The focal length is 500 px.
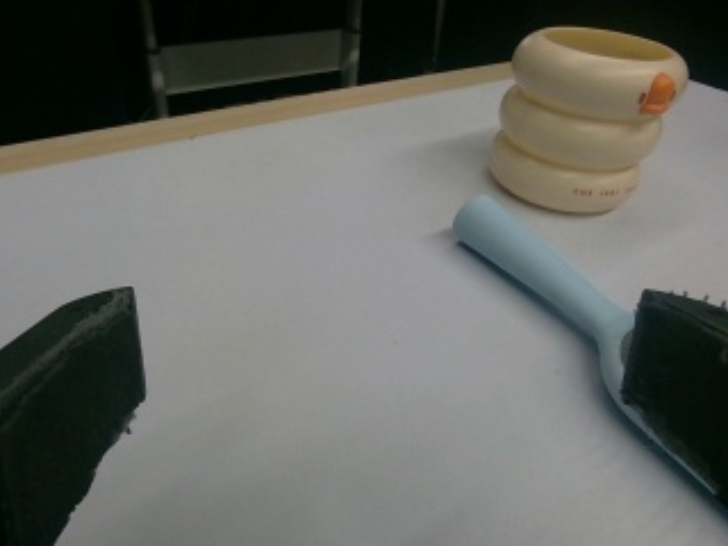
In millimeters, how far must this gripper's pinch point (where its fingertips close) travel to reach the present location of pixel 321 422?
102

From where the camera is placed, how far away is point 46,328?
68 millimetres

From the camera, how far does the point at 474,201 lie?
11.47 inches

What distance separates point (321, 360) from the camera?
22.3cm

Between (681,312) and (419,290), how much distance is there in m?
0.189

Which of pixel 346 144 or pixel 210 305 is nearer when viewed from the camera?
pixel 210 305

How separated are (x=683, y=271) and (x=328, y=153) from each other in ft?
0.825

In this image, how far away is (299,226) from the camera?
0.304m

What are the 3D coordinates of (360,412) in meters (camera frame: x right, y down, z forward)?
(-0.002, 0.058, 0.204)

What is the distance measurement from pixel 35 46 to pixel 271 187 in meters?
1.269

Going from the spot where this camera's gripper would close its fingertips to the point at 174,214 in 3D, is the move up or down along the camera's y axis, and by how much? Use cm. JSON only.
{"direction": "up", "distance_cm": 4.3}

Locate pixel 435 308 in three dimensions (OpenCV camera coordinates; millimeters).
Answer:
(37, 18, 258)

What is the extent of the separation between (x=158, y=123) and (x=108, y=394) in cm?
43.4

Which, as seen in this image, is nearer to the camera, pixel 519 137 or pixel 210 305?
pixel 210 305

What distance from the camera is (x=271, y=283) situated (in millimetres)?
261

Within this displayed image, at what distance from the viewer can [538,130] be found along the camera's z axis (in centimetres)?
31.5

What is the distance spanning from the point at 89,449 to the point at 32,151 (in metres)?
0.411

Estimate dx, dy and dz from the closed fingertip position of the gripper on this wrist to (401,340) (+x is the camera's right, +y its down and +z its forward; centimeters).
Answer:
(1.4, 2.5, 12.5)

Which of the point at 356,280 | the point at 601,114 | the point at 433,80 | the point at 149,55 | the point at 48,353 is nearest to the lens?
the point at 48,353

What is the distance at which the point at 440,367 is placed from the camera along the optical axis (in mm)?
228

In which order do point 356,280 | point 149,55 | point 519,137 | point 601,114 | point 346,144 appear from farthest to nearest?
point 149,55, point 346,144, point 519,137, point 601,114, point 356,280

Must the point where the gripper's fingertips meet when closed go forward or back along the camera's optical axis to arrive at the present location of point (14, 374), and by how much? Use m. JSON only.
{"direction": "back", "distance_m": 0.057}

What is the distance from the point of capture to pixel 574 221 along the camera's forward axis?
339 mm

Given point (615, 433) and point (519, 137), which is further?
point (519, 137)

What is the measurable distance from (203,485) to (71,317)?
0.123m

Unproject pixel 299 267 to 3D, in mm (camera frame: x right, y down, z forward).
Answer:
(-36, -3, 274)

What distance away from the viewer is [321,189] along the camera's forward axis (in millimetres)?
341
